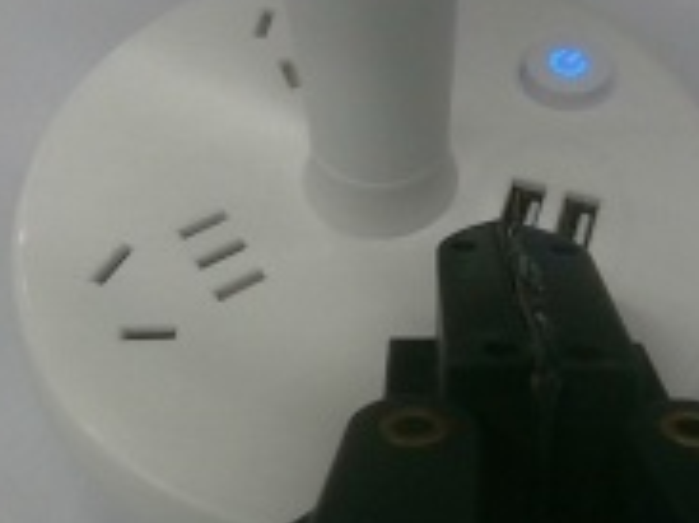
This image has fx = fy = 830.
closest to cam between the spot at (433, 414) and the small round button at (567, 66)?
the spot at (433, 414)
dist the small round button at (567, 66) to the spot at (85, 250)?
86 mm
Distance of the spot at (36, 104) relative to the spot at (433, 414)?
146 mm
